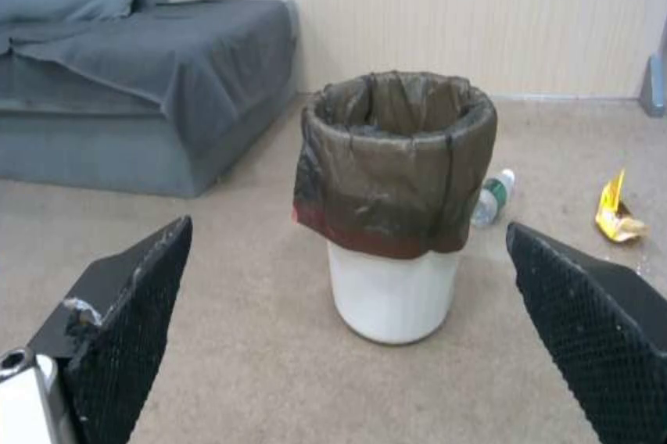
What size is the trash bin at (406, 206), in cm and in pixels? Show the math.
True span ≈ 23.5 cm
Edges: (294, 189), (470, 217)
Span in the image = √((470 - 294)² + (217 - 189)²) = 178 px
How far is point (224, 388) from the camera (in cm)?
54.9
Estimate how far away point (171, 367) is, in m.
0.59
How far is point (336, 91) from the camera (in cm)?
60.8
